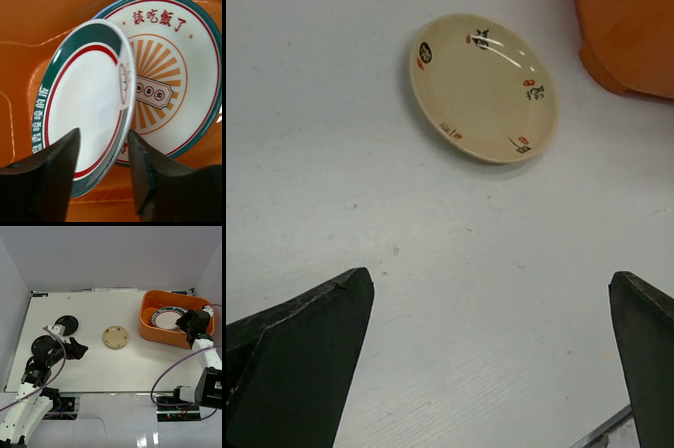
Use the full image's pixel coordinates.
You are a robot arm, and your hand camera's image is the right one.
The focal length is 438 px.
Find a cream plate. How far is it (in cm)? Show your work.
Location: (483, 88)
Edges: (422, 28), (543, 150)
Apparent span = sqrt((543 - 422)^2 + (150 - 28)^2) = 172 px
Physical span ≈ 15.3 cm
Depth = focal length * physical span / apparent span = 438 * 15.3 / 172 = 39.0 cm
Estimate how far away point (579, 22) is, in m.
0.51
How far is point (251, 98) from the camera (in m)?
0.31
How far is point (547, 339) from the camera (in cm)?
38.0
